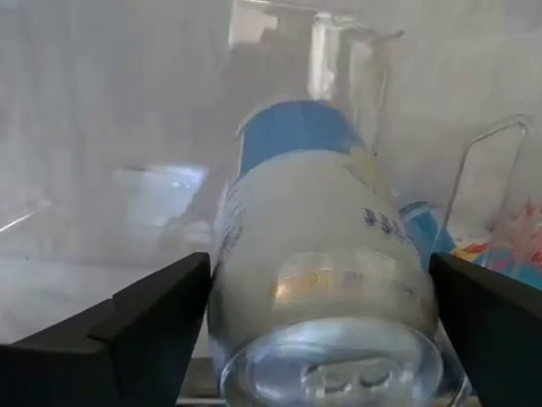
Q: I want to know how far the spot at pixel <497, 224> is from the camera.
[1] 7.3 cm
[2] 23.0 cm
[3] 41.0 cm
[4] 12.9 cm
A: [2]
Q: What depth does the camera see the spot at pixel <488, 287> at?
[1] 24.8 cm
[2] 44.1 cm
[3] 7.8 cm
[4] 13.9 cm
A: [3]
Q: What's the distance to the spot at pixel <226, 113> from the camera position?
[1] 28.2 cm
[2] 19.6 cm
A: [2]
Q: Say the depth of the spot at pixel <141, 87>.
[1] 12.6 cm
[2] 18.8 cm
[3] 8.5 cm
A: [2]
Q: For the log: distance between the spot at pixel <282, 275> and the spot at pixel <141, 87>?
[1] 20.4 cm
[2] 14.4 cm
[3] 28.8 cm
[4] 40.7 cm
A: [2]
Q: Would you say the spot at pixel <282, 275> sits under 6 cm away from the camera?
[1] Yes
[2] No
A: [2]
